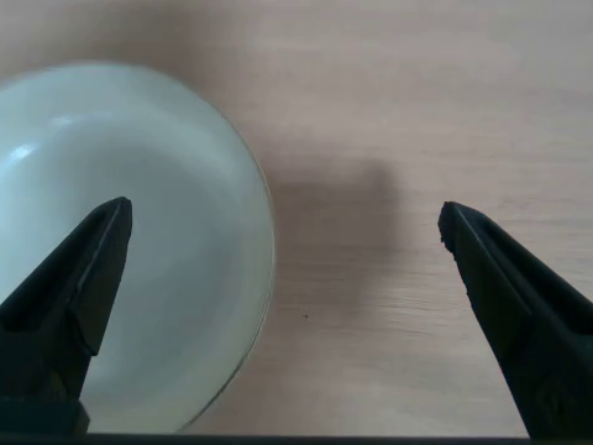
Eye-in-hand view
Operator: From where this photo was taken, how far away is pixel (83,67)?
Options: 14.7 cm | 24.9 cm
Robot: 14.7 cm
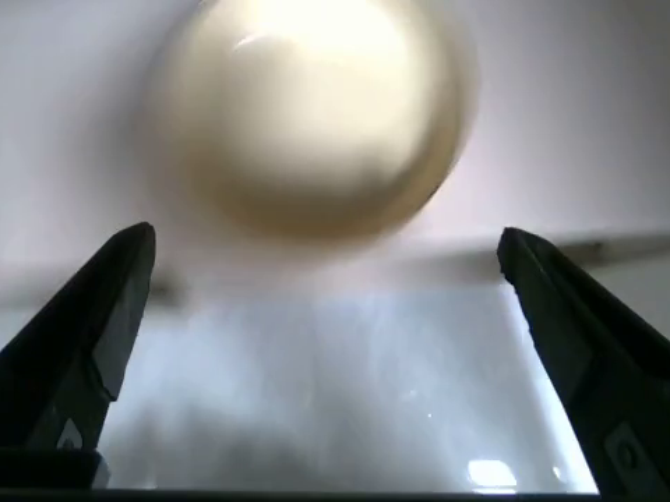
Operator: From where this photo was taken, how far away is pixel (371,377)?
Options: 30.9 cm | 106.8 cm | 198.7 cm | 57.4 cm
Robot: 57.4 cm
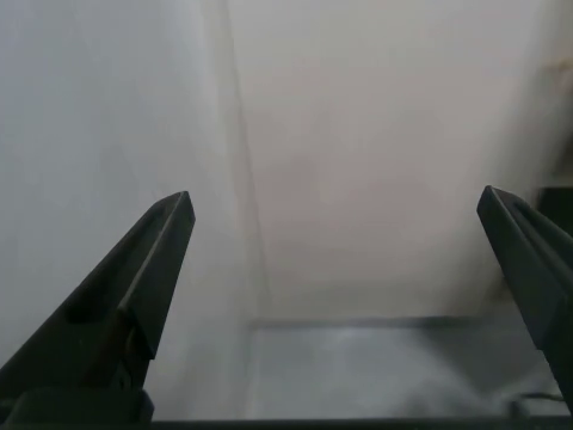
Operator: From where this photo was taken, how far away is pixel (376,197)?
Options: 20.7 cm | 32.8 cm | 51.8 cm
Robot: 51.8 cm
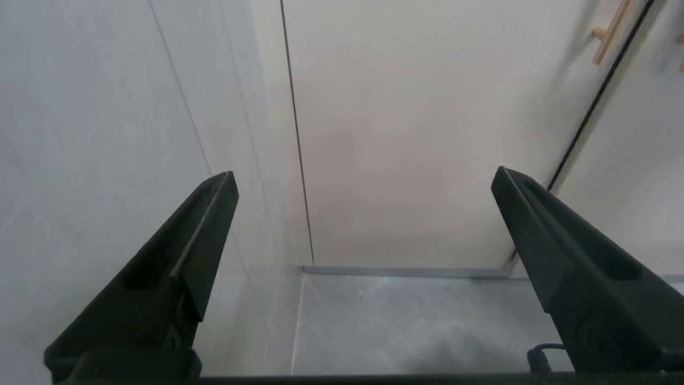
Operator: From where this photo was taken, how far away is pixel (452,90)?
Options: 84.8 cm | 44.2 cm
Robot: 44.2 cm
